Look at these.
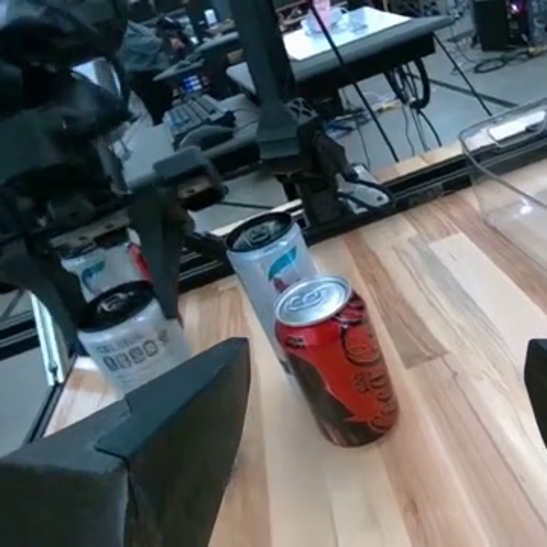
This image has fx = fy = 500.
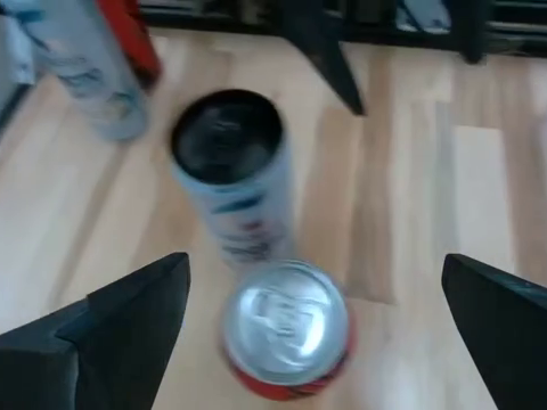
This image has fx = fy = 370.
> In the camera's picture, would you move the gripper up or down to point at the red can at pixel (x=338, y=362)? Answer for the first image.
down
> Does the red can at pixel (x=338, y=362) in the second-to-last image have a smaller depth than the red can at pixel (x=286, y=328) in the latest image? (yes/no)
No.
